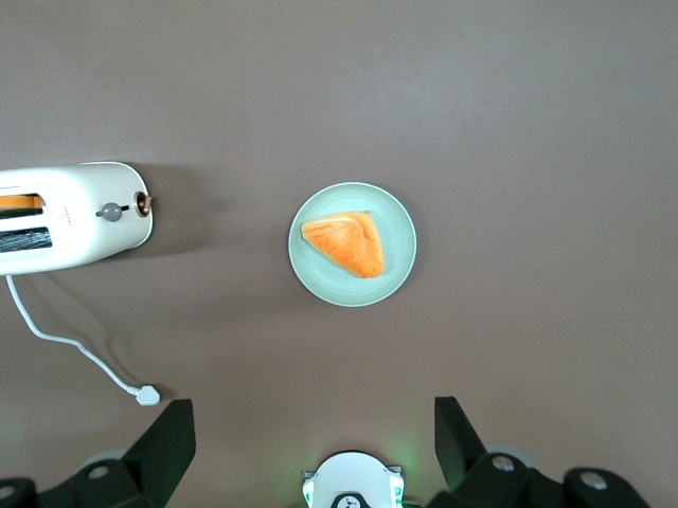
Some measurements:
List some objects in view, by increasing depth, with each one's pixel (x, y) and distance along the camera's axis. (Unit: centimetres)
- orange bread slice: [18, 201]; 48.6 cm
- white toaster: [55, 217]; 49.6 cm
- orange bread slice: [351, 240]; 61.3 cm
- light green plate: [325, 280]; 66.1 cm

